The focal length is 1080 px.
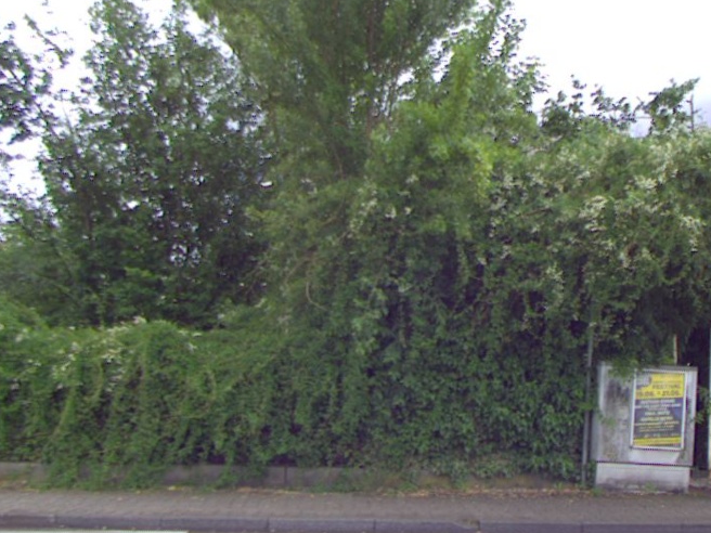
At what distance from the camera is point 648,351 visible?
12.1 m

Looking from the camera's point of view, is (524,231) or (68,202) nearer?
(524,231)

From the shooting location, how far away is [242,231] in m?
16.3

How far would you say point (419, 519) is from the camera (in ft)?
33.1

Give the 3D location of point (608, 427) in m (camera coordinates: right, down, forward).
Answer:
(2.89, 1.77, 12.12)

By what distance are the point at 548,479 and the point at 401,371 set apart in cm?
217

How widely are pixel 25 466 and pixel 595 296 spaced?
22.2 feet

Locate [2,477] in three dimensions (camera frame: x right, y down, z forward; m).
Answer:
(-4.09, 2.36, 12.47)

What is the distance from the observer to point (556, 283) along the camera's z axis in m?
11.5

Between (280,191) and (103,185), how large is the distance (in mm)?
5924

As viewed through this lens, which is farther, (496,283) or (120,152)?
(120,152)

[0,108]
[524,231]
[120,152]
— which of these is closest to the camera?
[524,231]

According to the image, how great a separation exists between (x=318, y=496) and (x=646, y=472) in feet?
12.7

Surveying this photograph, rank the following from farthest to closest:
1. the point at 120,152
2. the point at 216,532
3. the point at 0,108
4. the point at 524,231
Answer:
the point at 120,152 → the point at 0,108 → the point at 524,231 → the point at 216,532

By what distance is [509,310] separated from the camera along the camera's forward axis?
12.0 metres

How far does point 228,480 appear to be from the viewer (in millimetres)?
12009

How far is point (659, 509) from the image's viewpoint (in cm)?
1082

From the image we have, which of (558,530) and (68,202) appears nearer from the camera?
(558,530)

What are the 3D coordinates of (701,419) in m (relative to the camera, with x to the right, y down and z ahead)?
(4.94, 2.10, 15.10)

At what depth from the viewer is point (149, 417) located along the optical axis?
12.1m

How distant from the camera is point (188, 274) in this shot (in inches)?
656

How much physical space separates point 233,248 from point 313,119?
15.9 feet

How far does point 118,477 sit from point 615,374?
19.0 feet
